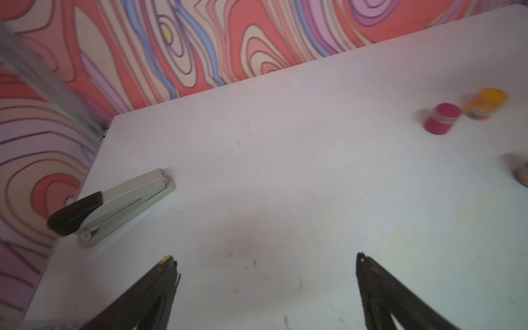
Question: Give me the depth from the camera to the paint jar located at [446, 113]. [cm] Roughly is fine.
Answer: Its depth is about 27 cm.

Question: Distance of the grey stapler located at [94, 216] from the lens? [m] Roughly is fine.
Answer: 0.26 m or so.

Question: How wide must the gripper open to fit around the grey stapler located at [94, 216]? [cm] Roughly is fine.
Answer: Approximately 6 cm.

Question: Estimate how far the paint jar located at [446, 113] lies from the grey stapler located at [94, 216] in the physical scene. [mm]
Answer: The distance is about 529 mm.

